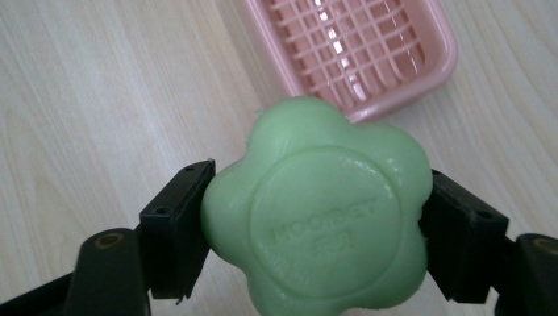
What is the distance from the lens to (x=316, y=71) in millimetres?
150

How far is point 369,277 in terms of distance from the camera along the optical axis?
0.226 feet

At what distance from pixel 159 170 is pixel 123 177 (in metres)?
0.022

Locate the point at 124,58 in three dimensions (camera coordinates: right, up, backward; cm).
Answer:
(-9.0, 5.8, -16.6)

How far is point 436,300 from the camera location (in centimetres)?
16.4

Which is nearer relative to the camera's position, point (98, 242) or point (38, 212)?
point (98, 242)

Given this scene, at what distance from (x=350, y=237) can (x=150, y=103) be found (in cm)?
14.3

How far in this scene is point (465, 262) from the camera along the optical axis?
0.067m

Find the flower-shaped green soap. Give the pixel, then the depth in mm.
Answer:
(319, 213), 67 mm

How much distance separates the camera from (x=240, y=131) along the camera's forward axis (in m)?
0.165

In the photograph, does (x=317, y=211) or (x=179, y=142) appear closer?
(x=317, y=211)

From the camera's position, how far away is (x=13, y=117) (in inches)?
6.46

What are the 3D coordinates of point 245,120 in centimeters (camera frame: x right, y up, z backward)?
(-1.9, 2.1, -16.5)

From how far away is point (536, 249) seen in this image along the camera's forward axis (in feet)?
0.197

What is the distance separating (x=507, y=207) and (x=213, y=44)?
19.6 cm

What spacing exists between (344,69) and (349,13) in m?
0.029

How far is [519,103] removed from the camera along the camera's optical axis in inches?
6.60

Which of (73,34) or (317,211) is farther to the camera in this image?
(73,34)
